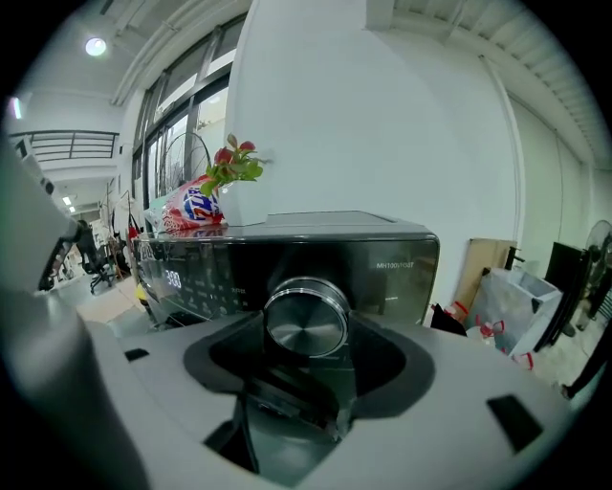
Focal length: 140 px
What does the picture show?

A wide-angle view of a gripper in front of a black appliance with a round metallic knob, in a white-walled indoor space.

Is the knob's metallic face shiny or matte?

Shiny

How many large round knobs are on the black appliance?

Just one

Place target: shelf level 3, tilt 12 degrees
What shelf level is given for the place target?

Level 3

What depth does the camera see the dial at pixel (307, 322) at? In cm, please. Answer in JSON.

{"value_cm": 9.5}

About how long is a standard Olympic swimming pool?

50 meters

